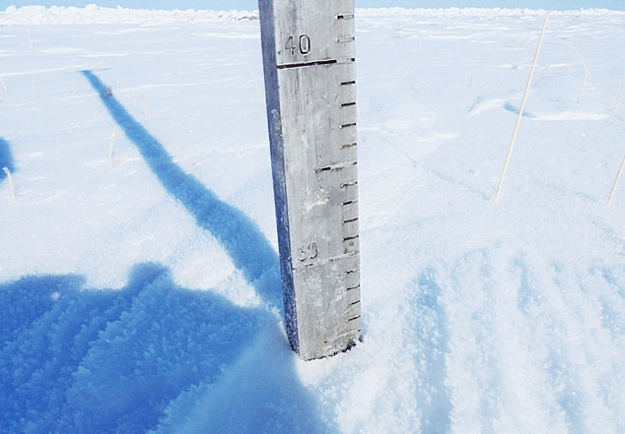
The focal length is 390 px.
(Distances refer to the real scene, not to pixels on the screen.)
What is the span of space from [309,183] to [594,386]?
1.15 m

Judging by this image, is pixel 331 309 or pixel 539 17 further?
pixel 539 17

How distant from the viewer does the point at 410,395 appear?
1268 millimetres

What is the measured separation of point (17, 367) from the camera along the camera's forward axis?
150 centimetres

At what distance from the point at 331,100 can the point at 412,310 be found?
0.97m

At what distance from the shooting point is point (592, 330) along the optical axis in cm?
144

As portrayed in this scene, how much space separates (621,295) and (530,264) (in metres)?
0.38

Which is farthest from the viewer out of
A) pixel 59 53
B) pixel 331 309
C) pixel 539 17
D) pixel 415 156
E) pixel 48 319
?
pixel 539 17

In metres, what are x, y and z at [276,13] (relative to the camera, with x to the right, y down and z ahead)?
(-0.09, -0.49, 0.97)

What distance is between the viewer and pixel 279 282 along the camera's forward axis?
1.91 metres

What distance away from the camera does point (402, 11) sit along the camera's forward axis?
28821 millimetres

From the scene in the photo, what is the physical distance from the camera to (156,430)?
1222 millimetres

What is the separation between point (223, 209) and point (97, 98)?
3.97 m

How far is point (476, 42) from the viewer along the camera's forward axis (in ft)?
37.9

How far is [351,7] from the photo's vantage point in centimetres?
107

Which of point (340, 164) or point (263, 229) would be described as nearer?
point (340, 164)

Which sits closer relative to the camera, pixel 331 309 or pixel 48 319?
pixel 331 309

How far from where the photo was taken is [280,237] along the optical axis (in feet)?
4.46

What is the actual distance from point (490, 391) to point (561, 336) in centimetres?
42

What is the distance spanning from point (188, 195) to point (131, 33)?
42.8ft

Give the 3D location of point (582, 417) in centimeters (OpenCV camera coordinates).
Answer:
(82, 61, 113)

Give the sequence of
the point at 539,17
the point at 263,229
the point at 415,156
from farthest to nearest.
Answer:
the point at 539,17, the point at 415,156, the point at 263,229

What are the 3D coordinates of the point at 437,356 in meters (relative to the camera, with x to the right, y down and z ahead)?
(0.45, 0.51, 1.38)
